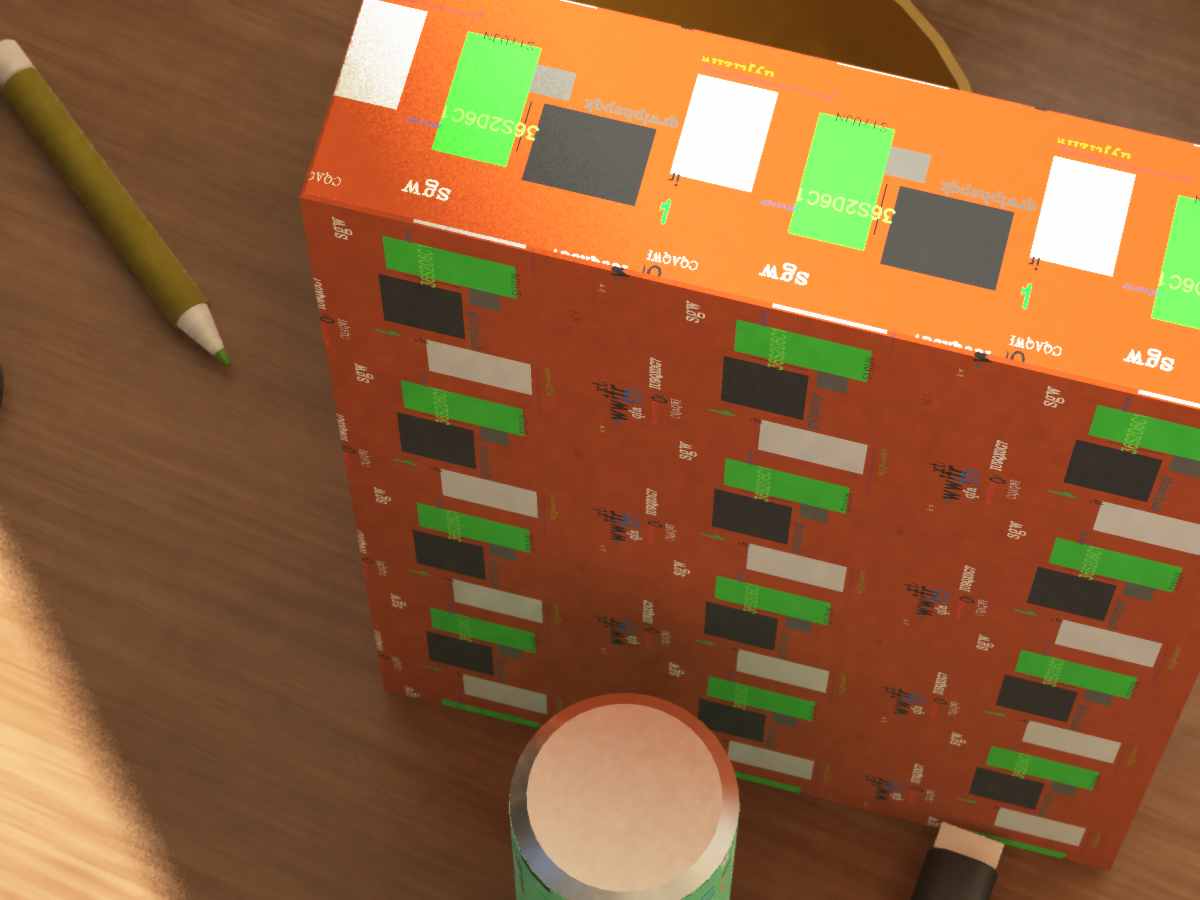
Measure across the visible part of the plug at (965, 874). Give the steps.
Real size: about 1.9 cm
Opposite edges: (925, 860), (994, 884)
Size in pixels = sqrt((994 - 925)^2 + (884 - 860)^2) = 73 px
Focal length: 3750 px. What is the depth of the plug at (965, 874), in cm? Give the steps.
Distance from the camera = focal length * real size / size in pixels = 3750 * 1.9 / 73 = 97.6 cm
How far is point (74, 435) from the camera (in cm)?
103.9
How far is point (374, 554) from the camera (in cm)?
91.2
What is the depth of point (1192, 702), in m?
1.009
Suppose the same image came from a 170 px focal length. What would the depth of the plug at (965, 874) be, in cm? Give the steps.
Distance from the camera = focal length * real size / size in pixels = 170 * 1.9 / 73 = 4.4 cm
